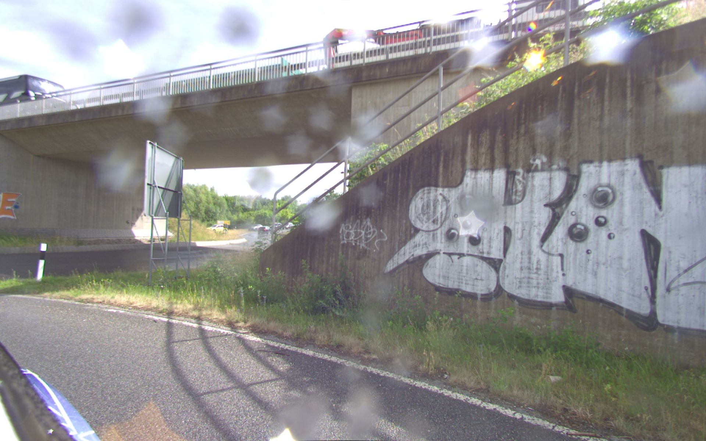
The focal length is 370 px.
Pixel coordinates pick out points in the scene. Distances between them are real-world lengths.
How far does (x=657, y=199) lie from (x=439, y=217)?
2.69 meters

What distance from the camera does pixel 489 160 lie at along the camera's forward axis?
215 inches

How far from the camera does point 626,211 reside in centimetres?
436

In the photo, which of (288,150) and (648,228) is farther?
(288,150)

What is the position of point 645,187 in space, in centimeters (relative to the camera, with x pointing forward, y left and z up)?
(425, -345, 36)

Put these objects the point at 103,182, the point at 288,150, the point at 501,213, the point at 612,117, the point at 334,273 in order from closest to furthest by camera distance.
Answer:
the point at 612,117 < the point at 501,213 < the point at 334,273 < the point at 288,150 < the point at 103,182

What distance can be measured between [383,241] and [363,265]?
0.60m

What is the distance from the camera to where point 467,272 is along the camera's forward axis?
557 centimetres

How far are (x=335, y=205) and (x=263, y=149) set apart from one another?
12.4m

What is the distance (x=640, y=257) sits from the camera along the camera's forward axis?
424cm

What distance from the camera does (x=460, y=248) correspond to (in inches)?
223

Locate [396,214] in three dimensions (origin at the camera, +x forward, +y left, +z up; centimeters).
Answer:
(638, -85, 8)

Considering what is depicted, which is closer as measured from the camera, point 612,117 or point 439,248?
point 612,117

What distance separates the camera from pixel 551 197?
4.92 m

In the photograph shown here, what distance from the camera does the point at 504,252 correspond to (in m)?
5.29

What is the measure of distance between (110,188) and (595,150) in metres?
29.1

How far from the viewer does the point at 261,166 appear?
2444 centimetres

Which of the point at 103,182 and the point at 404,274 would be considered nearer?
the point at 404,274

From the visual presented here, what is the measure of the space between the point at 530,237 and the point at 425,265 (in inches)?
63.9

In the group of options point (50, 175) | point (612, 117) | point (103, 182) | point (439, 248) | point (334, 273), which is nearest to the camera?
point (612, 117)

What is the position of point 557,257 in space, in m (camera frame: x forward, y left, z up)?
(4.82, -2.76, -0.48)

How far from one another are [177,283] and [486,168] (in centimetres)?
782

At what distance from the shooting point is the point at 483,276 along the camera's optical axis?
5404 millimetres
